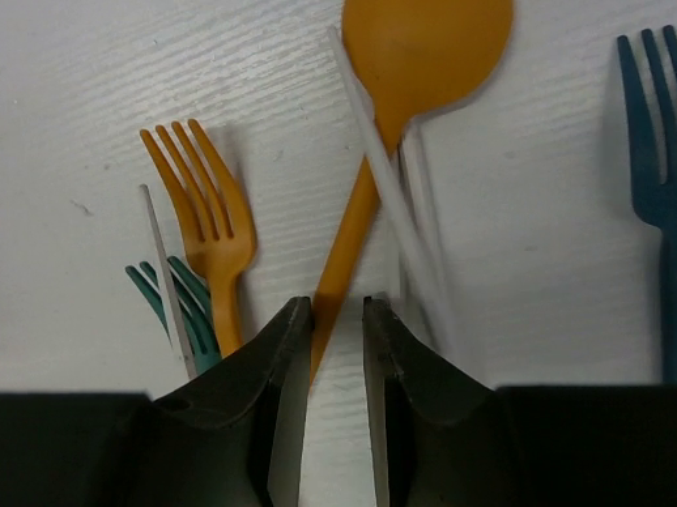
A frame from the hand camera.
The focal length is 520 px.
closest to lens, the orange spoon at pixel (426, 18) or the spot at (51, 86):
The orange spoon at pixel (426, 18).
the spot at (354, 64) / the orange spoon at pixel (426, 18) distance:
0.02 meters.
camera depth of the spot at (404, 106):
0.13 meters.
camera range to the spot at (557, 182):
0.13 meters.
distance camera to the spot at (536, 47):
0.13 meters.
